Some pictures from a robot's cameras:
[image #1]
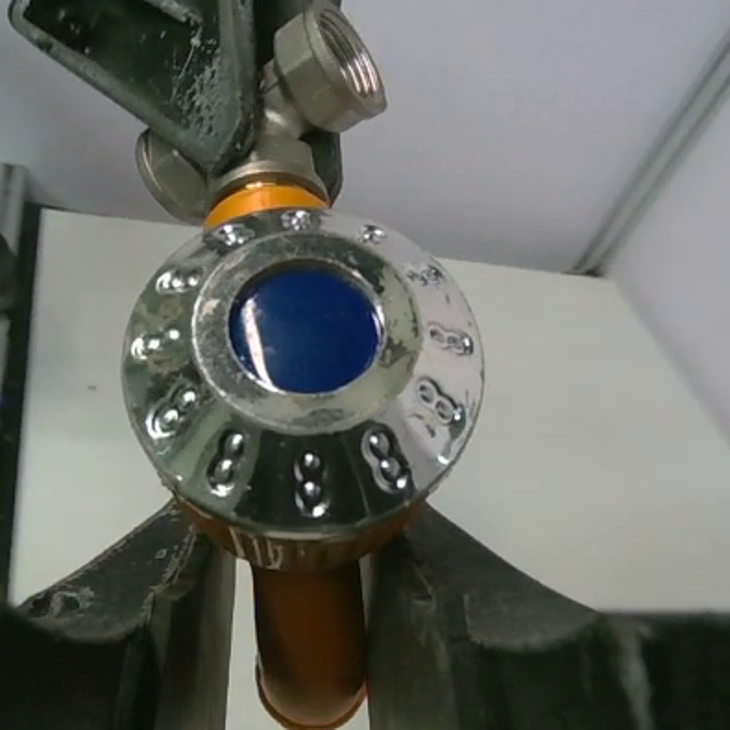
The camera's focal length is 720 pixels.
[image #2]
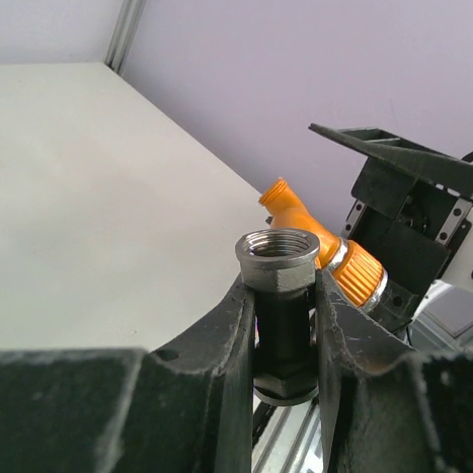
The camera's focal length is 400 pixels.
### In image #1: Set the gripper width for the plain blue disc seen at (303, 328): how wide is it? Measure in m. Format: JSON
{"result_m": 0.016}

